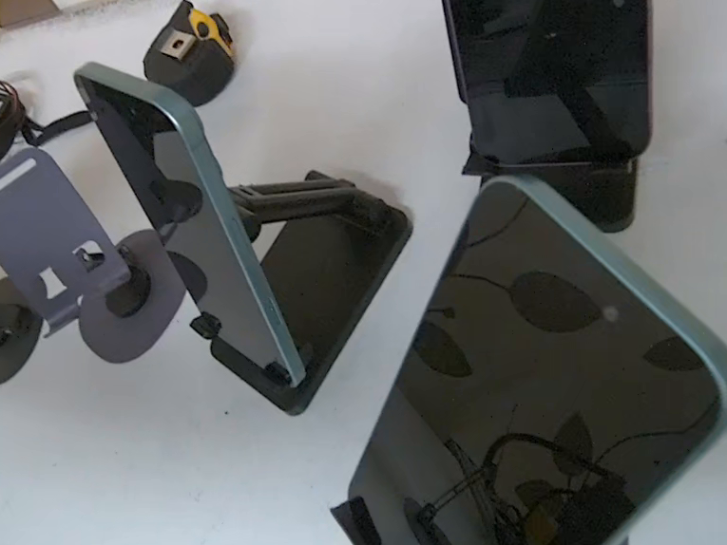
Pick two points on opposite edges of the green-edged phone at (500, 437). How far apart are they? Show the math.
True size ≈ 7.2 cm
Edges: (406, 356), (624, 544)
Size in the image = √((624 − 406)² + (544 − 356)²) = 288 px
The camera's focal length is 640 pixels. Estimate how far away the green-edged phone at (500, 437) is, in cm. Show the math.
Depth = focal length × true size / size in the image = 640 × 7.2 / 288 = 16.0 cm
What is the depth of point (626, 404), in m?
0.133
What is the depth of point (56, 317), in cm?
35.9
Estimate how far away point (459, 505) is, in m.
0.185
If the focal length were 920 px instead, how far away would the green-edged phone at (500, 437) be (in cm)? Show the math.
Depth = focal length × true size / size in the image = 920 × 7.2 / 288 = 23.0 cm
